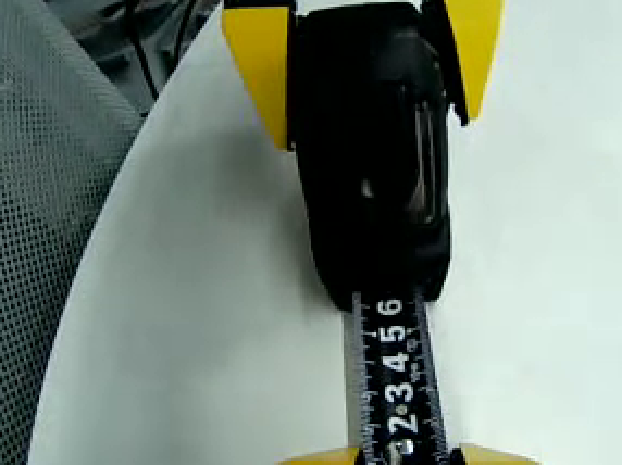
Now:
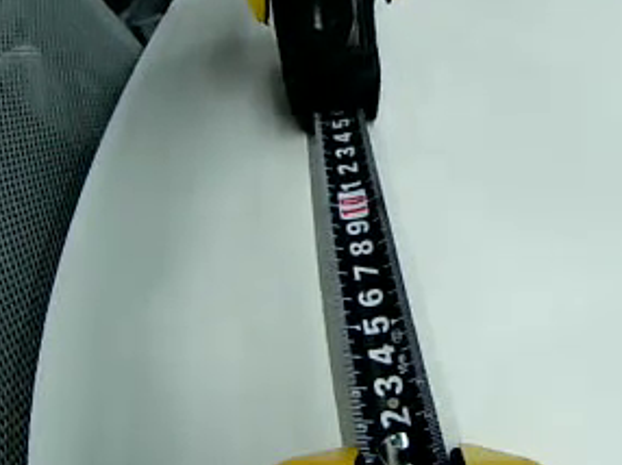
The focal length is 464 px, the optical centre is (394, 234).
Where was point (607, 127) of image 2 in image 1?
out of view
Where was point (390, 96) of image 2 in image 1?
[449, 246]
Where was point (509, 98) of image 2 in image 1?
[602, 257]
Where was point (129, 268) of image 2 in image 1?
out of view
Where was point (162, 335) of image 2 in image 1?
out of view
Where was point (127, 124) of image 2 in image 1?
[111, 240]
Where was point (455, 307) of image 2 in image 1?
out of view
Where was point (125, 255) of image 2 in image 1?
[104, 448]
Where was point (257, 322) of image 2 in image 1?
out of view
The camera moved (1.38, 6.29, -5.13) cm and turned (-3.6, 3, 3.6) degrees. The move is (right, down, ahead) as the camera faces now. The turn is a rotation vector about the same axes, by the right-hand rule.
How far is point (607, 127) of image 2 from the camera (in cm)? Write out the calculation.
In image 1: out of view, so can't triangulate
Depth by eye ≈ 21.2 cm
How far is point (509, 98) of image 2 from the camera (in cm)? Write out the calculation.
In image 1: (602, 257)
Lens distortion: too large to triangulate
Depth by eye ≈ 22.5 cm
